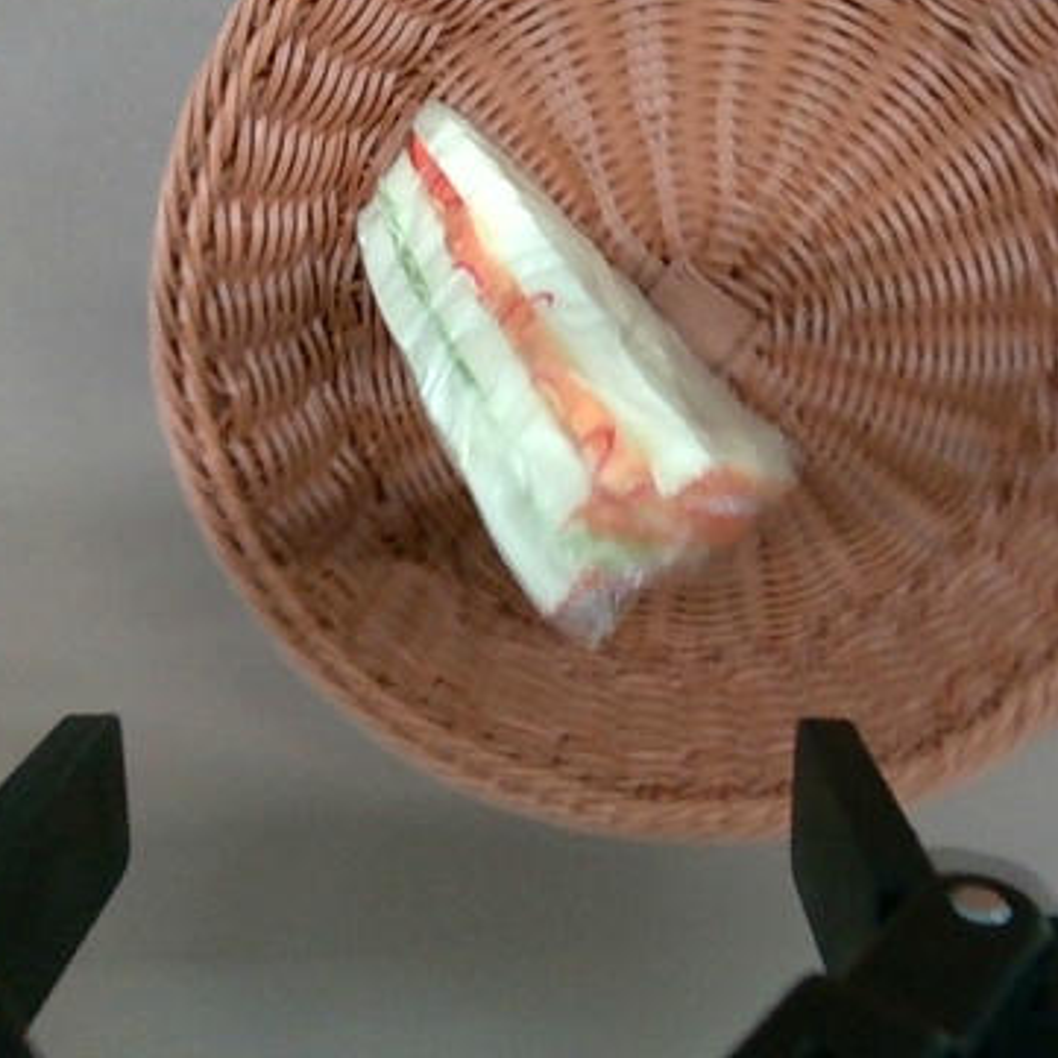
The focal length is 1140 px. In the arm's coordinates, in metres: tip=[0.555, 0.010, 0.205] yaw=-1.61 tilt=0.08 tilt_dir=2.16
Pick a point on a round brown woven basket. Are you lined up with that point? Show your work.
Round brown woven basket: pixel (1015, 95)
Spot straight below the gripper: (519, 534)
Offset right in the image ≈ 0.130 m
Offset up in the image ≈ 0.093 m
Image right, in the arm's axes = (cos(yaw), sin(yaw)) = (cos(-1.61), sin(-1.61)) = (-0.039, -0.999)
Image up, in the arm's axes = (-sin(yaw), cos(yaw)) = (0.999, -0.039)
Move = offset right × image right + offset up × image up = 0.130 × (-0.039, -0.999) + 0.093 × (0.999, -0.039) = (0.088, -0.133) m
New position = tip + move = (0.555, 0.010) + (0.088, -0.133) = (0.643, -0.123) m
Distance to move = √(0.088² + (-0.133)²) = 0.159 m
Lined up (within 0.02 m)? 0.159 ≥ 0.02, so no
